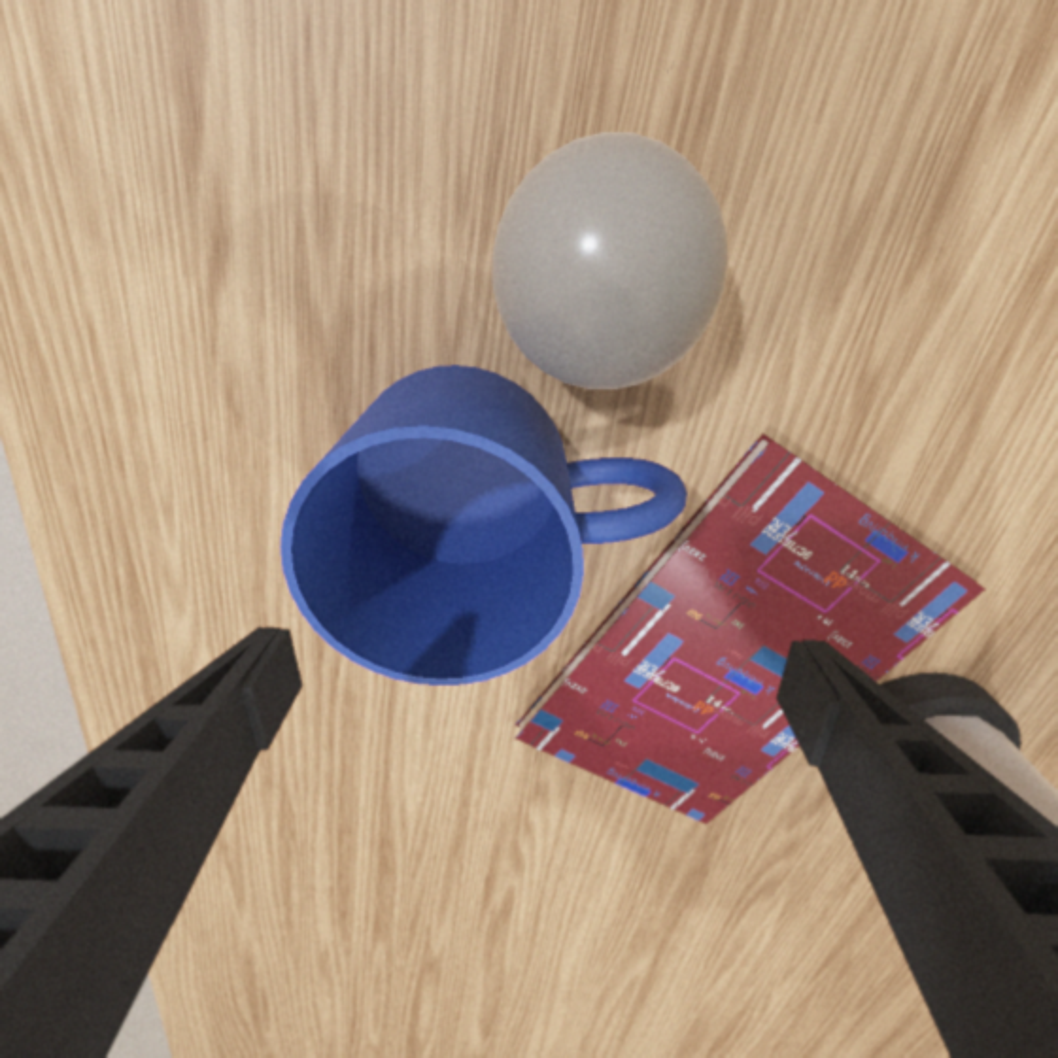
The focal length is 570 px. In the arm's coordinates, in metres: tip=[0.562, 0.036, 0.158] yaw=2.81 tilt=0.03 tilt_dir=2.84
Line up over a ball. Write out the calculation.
Ball: pixel (609, 261)
Going straight down, the gripper lands at: (532, 468)
Offset right in the picture: about 0.017 m
Offset up in the picture: about 0.077 m
Picture right, in the arm's axes = (cos(yaw), sin(yaw)) = (cos(2.81), sin(2.81)) = (-0.946, 0.326)
Picture up, in the arm's axes = (-sin(yaw), cos(yaw)) = (-0.326, -0.946)
Move = offset right * picture right + offset up * picture up = 0.017 * (-0.946, 0.326) + 0.077 * (-0.326, -0.946) = (-0.041, -0.067) m
New position = tip + move = (0.562, 0.036) + (-0.041, -0.067) = (0.521, -0.031) m
Distance to move = sqrt((-0.041)^2 + (-0.067)^2) = 0.079 m
Lined up already (within 0.02 m)? 0.079 >= 0.02, so no
